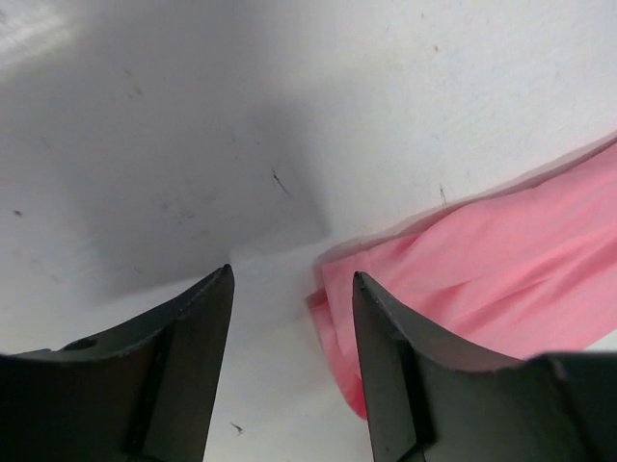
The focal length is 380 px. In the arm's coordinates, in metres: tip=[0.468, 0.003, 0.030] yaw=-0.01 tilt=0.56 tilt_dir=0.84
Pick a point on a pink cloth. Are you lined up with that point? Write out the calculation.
Pink cloth: pixel (515, 271)
Where the gripper would land: (279, 259)
Gap right in the picture ≈ 0.156 m
Gap up in the picture ≈ -0.045 m
Picture right, in the arm's axes = (cos(yaw), sin(yaw)) = (cos(-0.01), sin(-0.01)) = (1.000, -0.010)
Picture up, in the arm's axes = (-sin(yaw), cos(yaw)) = (0.010, 1.000)
Move = gap right · picture right + gap up · picture up = 0.156 · (1.000, -0.010) + (-0.045) · (0.010, 1.000) = (0.156, -0.047) m
Target = tip + move = (0.468, 0.003) + (0.156, -0.047) = (0.624, -0.044) m
Length of the move = √(0.156² + (-0.047)²) = 0.163 m
Lined up (within 0.02 m)? 0.163 ≥ 0.02, so no
